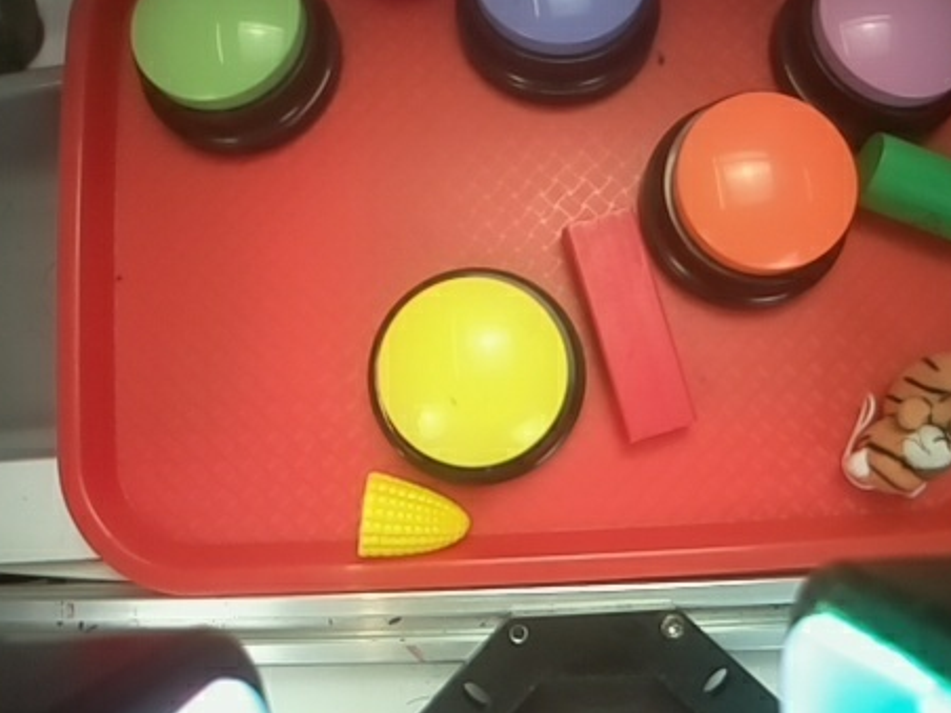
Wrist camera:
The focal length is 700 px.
- Should I tell a person facing the camera to turn to their left from the tiger toy to find the orange button near <764, 184>?
(A) yes
(B) no
- (B) no
- From the camera's view, the orange button near <764, 184> is not on which side of the tiger toy: right or left?
(A) left
(B) right
- (B) right
